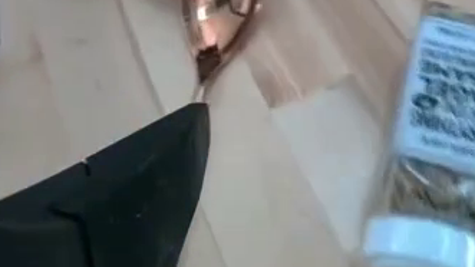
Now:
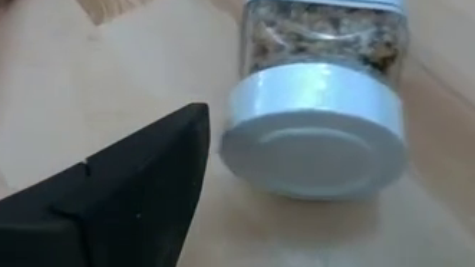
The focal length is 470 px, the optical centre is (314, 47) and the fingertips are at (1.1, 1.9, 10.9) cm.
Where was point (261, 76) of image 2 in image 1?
[399, 223]
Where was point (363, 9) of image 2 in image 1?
out of view
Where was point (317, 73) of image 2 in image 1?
[438, 231]
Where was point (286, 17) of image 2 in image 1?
[420, 171]
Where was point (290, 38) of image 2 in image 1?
[421, 187]
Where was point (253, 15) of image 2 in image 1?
[397, 161]
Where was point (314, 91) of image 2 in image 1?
[435, 245]
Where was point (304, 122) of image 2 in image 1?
[424, 264]
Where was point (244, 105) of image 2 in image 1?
[383, 239]
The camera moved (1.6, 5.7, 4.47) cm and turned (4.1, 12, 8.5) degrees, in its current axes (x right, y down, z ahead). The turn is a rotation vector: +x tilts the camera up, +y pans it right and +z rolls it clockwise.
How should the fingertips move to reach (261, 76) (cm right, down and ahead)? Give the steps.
Same point in image 1: (399, 223)
Lens distortion: small
With the camera's turn undone = (399, 223) rotated by (-4.1, -12, -8.5) degrees = (329, 251)
Parallax in y = 251 − 76 = 175 px
Pixels from centre = 251 − 47 = 204 px
Depth = (focal length × move down − pixels from centre × move ahead) / parallax = (470 × 5.7 − 204 × 4.47) / 175 = (2679 − 911.88) / 175 = 1767.12 / 175 = 10.1 cm
Right of the camera = (x − centre x) × depth / focal length = (261 − 314) × 10.1 / 470 = -1.1 cm
Down from the camera = (y − centre y) × depth / focal length = (76 − 47) × 10.1 / 470 = 0.6 cm
From the fingertips = (right, down, depth) − fingertips = (-1.1, 0.6, 10.1) − (1.1, 1.9, 10.9) = (-2.2, -1.3, -0.8) cm
Would closing now pinch that exact spot? maybe
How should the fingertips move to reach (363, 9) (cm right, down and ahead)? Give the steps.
Same point in image 1: out of view, so can't triangulate
Depth ≈ 11.4 cm
Right of the camera = (x − centre x) × depth / focal length = (363 − 314) × 11.4 / 470 = 1.2 cm
Down from the camera = (y − centre y) × depth / focal length = (9 − 47) × 11.4 / 470 = -0.9 cm
From the fingertips = (right, down, depth) − fingertips = (1.2, -0.9, 11.4) − (1.1, 1.9, 10.9) = (0.1, -2.8, 0.5) cm
Would closing now pinch that exact spot? no
